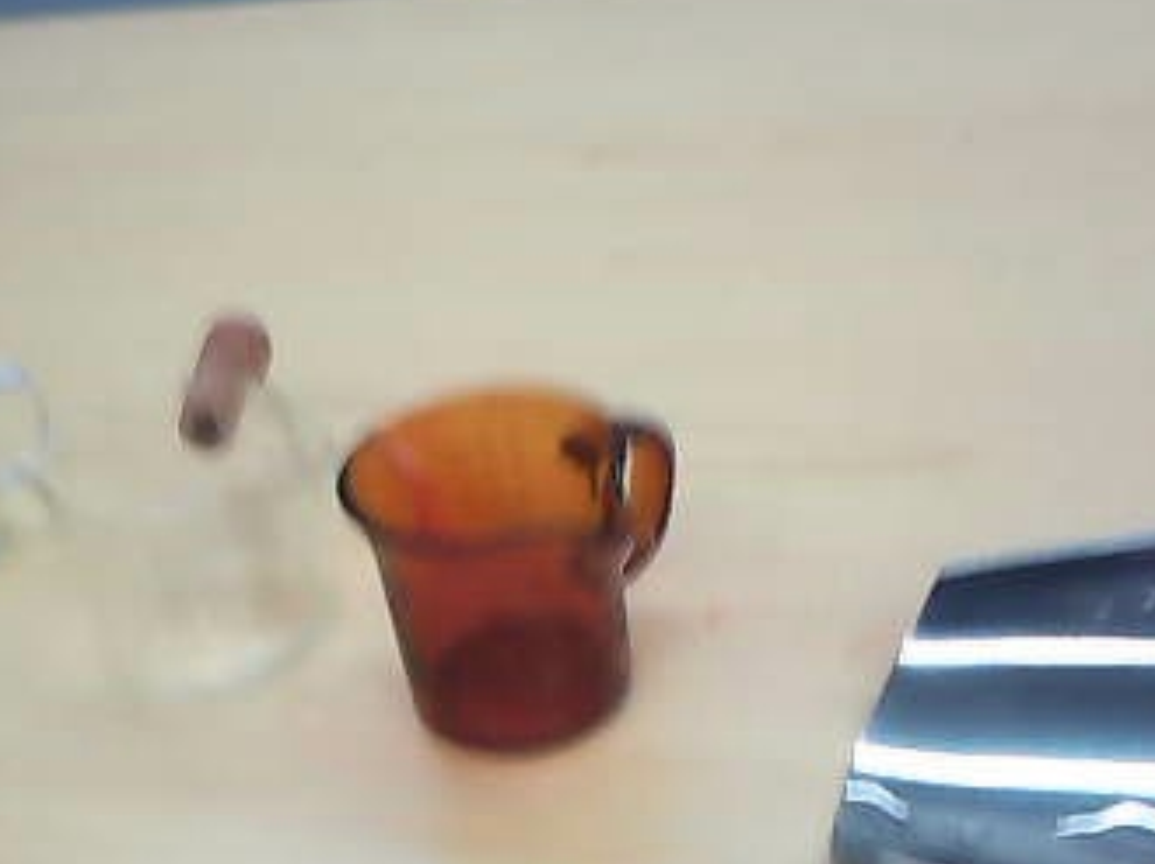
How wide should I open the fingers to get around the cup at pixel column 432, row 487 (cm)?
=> 6.4 centimetres.
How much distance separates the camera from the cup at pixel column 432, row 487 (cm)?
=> 33.7 centimetres.
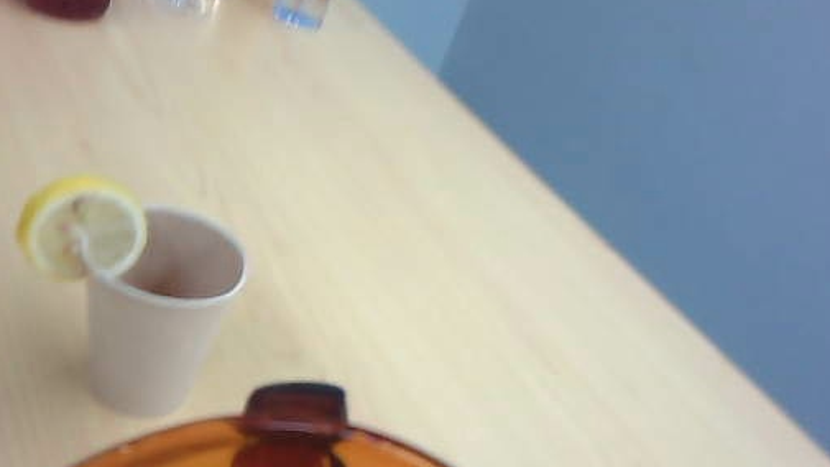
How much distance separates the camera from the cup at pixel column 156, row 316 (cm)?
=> 33.4 centimetres.
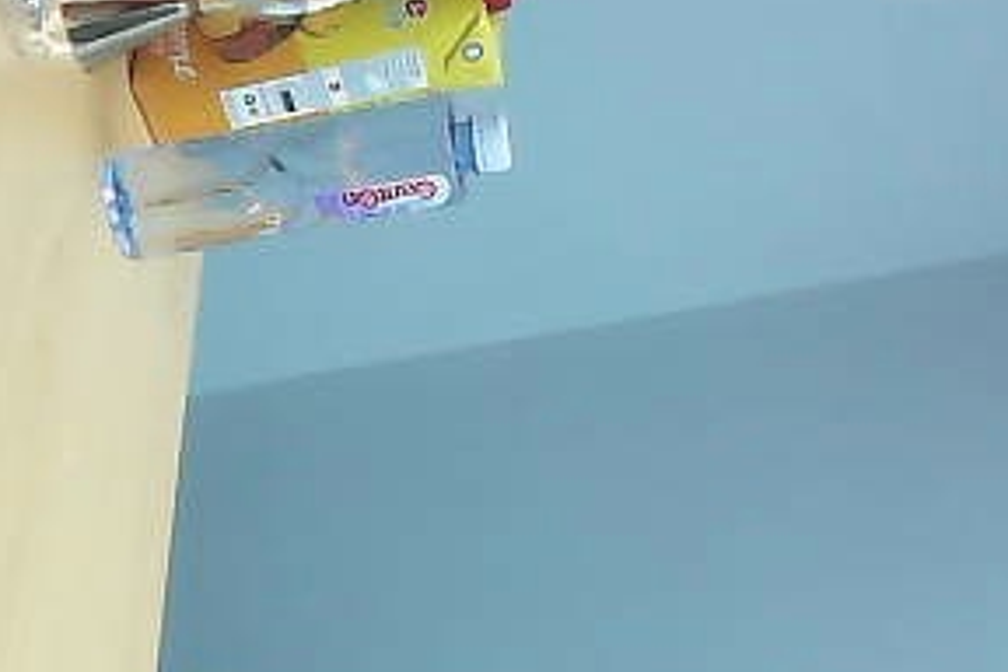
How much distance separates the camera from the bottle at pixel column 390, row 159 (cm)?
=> 90.9 centimetres.
